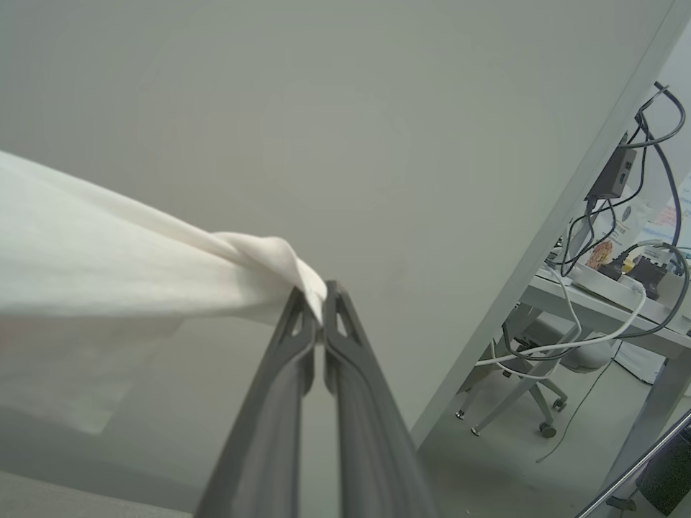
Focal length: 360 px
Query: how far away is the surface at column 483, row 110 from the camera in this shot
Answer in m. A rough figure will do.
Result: 0.41 m
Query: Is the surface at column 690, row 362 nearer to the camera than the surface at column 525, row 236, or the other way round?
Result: The surface at column 525, row 236
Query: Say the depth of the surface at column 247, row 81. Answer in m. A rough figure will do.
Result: 0.36 m
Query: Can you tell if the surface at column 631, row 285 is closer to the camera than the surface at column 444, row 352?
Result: No
